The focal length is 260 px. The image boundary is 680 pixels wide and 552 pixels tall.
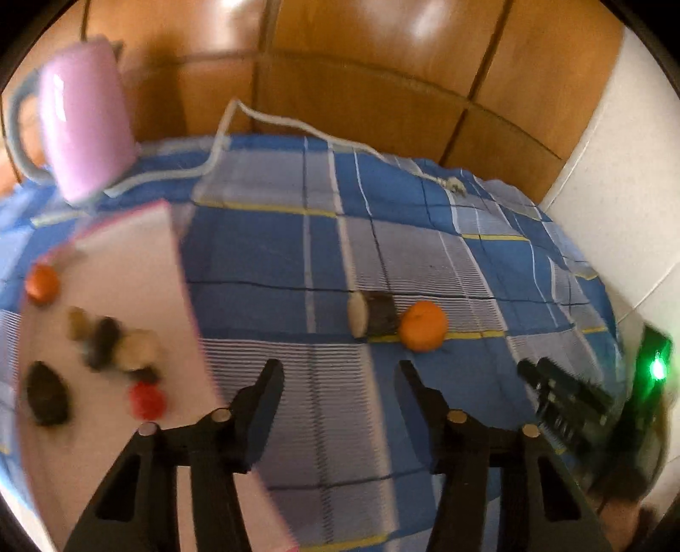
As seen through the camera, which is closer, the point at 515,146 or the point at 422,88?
the point at 422,88

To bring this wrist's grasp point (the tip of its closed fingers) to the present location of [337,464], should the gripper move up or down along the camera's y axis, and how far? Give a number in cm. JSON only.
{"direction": "down", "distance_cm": 7.4}

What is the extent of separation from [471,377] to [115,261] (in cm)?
35.7

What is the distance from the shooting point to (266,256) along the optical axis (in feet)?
0.777

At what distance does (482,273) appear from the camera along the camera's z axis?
29.8 cm

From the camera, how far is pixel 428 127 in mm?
416

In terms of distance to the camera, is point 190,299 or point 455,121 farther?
point 455,121

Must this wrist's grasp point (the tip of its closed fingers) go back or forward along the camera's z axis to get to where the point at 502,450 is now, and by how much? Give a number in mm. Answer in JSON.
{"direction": "back", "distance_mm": 71}

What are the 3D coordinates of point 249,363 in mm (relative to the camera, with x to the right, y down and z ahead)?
(-63, 48, 175)

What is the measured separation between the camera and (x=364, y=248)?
0.901 feet

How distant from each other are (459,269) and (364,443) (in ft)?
0.750

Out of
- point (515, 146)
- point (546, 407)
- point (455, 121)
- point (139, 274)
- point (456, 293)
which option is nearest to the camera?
point (546, 407)

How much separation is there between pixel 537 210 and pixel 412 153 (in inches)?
14.02

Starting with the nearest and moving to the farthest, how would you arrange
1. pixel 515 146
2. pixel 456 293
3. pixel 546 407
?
pixel 546 407 → pixel 456 293 → pixel 515 146

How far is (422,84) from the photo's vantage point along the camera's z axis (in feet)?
1.115

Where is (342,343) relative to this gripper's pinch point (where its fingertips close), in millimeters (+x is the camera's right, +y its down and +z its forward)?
(4, 2, 72)

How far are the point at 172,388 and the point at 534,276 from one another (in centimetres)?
47.0

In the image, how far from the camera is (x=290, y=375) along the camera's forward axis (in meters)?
0.177

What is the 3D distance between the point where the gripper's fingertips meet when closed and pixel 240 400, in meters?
0.059

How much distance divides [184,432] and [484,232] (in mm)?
410

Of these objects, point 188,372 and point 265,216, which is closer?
point 188,372

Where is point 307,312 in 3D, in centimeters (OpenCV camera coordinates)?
(-2.4, 1.3, 21.3)

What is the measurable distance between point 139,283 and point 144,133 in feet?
1.301

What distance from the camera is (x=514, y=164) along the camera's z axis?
475mm

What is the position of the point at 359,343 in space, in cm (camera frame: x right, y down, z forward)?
(1.7, 3.8, 20.6)

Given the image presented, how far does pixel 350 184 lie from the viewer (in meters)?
0.345

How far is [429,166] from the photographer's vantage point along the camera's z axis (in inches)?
18.18
